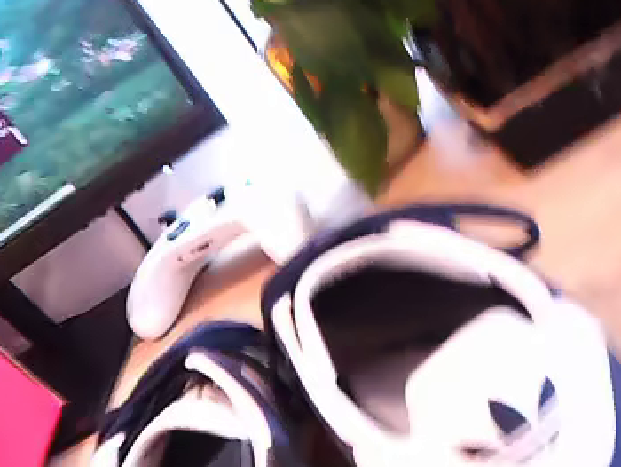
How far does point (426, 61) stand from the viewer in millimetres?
506

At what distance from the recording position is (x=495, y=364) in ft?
0.640

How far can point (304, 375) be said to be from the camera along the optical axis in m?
0.261

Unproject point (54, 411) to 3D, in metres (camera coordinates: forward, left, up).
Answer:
(0.534, 0.175, -0.121)

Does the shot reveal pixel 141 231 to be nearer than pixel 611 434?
No

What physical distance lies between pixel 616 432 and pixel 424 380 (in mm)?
46

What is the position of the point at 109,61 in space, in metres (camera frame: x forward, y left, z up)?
(0.437, 0.109, 0.093)

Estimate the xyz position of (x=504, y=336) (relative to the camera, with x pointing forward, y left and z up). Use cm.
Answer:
(20.3, -4.8, -2.6)

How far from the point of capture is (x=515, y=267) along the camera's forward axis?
0.821ft

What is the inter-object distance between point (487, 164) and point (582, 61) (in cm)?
8.6

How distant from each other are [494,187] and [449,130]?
10.2 cm

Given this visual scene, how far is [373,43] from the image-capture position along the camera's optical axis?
1.433 ft

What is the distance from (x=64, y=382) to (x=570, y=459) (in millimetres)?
481

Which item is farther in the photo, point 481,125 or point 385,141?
point 385,141

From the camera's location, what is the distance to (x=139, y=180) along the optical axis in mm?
467

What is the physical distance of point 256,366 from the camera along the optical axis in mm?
317

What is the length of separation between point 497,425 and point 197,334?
16.5cm

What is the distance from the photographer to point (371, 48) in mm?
434

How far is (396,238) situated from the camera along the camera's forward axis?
0.268 metres

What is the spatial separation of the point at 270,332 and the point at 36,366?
427mm

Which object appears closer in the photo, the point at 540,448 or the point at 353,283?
the point at 540,448

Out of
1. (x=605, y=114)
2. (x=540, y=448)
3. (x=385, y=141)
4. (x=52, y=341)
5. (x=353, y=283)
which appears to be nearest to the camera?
(x=540, y=448)

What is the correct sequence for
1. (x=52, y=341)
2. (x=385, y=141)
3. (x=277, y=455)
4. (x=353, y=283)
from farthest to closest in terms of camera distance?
(x=52, y=341) → (x=385, y=141) → (x=353, y=283) → (x=277, y=455)
